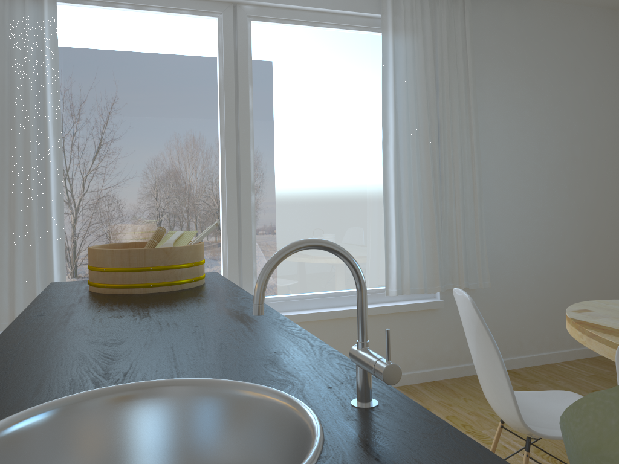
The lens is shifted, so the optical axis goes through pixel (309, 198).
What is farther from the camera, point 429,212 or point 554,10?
point 554,10

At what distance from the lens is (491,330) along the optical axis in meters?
3.79

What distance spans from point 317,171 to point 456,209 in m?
0.99

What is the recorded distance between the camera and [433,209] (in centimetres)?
351

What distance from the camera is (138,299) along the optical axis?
5.01 ft

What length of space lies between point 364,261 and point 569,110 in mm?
2005

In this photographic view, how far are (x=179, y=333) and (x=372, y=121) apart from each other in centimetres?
274

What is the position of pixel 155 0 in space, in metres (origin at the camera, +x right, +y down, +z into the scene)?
(-0.90, -1.16, 3.13)

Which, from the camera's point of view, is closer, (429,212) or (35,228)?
(35,228)

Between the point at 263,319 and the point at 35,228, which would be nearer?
the point at 263,319

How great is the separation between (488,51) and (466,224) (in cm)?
126

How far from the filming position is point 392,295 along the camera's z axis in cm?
344

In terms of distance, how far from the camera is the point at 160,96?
10.4 feet

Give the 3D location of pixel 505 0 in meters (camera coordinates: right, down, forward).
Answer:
(1.43, -1.44, 3.89)

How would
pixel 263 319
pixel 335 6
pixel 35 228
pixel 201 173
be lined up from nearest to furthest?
pixel 263 319
pixel 35 228
pixel 201 173
pixel 335 6

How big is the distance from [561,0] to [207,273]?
11.4 ft

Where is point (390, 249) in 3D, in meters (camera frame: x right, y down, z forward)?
(0.52, 0.34, 3.48)

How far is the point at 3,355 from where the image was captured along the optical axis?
0.96 m

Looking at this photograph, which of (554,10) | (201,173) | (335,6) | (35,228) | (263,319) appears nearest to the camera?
(263,319)

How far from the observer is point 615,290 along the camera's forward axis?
418cm

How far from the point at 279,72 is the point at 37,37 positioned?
1.38 meters

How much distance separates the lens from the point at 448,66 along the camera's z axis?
143 inches

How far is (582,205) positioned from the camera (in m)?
4.09
